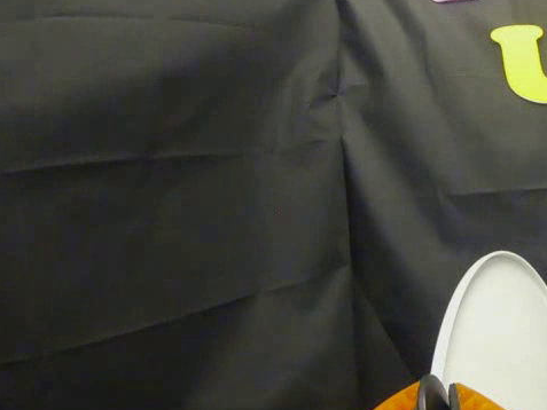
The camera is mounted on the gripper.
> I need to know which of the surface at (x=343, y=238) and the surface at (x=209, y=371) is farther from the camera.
When the surface at (x=343, y=238) and the surface at (x=209, y=371) are compared by camera distance, the farther is the surface at (x=343, y=238).
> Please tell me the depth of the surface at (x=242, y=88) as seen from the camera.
Measured from the camera, the surface at (x=242, y=88) is 91.7 centimetres away.
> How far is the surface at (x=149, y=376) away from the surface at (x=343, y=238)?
A string stretched from the surface at (x=149, y=376) to the surface at (x=343, y=238) would measure 66.9 centimetres.
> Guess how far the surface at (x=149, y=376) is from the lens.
Measured from the camera, the surface at (x=149, y=376) is 66.4 centimetres away.
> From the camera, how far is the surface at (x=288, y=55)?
The surface at (x=288, y=55) appears at a camera distance of 102.6 centimetres.
